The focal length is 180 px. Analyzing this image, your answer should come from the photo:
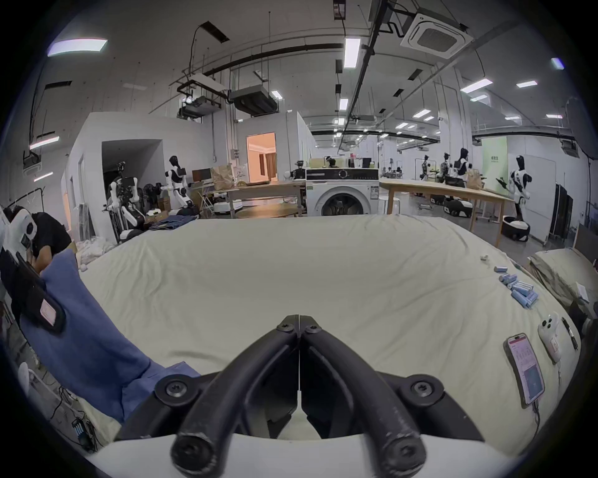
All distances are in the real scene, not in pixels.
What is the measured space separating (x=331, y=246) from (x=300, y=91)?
8441mm

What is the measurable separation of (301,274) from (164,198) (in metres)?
5.25

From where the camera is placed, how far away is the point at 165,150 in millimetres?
3631

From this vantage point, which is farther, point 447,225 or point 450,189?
point 450,189

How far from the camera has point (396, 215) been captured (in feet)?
3.00

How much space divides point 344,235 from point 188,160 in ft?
19.19

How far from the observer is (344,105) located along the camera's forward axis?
547.9cm

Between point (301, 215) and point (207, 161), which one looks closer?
point (301, 215)

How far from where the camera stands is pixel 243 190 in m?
1.59

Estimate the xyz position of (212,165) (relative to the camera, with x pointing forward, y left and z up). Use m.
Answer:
(5.499, 3.098, 2.648)

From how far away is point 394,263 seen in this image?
446 millimetres

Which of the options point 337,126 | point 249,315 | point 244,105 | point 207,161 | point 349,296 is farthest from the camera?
point 337,126

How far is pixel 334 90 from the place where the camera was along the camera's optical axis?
18.906 feet

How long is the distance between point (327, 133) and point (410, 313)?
8.23 m

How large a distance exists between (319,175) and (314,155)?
687.3cm

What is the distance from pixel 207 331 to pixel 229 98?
609.2 centimetres

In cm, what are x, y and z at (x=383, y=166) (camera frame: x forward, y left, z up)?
(664.2, -361.1, 309.2)

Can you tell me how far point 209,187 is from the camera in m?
4.37

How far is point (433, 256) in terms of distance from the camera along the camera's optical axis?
17.79 inches

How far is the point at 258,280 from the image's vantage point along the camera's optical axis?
42.5 cm

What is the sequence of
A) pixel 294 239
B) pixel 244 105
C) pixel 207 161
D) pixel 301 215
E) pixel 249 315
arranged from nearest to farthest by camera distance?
1. pixel 249 315
2. pixel 294 239
3. pixel 301 215
4. pixel 244 105
5. pixel 207 161

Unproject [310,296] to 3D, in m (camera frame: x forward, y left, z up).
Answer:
(0.357, -0.025, -0.121)

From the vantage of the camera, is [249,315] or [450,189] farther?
[450,189]
